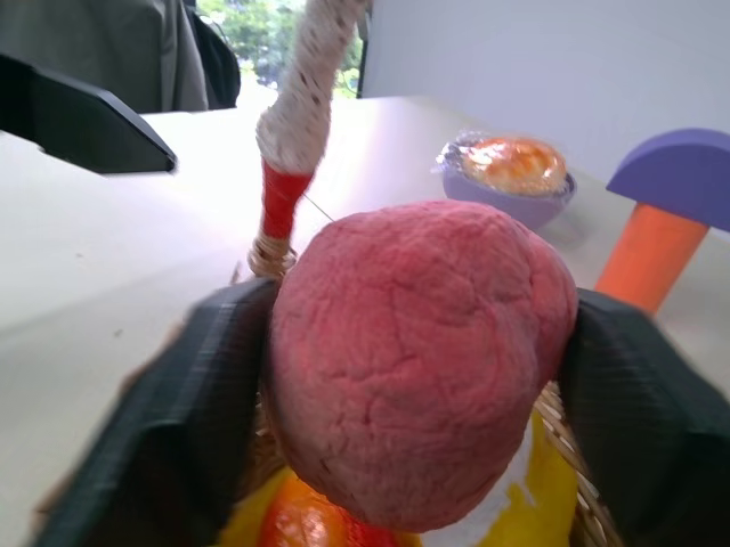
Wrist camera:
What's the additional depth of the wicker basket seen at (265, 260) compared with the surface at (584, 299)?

roughly 0.080 meters

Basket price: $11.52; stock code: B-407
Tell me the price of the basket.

The basket costs $11.52.

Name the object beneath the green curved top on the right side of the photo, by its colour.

The curved top on the right is purple, not green, and the piece beneath it is orange.

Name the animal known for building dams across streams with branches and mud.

The beaver is known for building dams across streams.

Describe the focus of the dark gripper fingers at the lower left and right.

Blurry and out of focus

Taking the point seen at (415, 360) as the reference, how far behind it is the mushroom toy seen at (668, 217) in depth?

roughly 0.247 meters

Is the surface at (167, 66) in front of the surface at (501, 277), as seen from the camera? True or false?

false

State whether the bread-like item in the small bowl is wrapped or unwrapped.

Wrapped in clear plastic

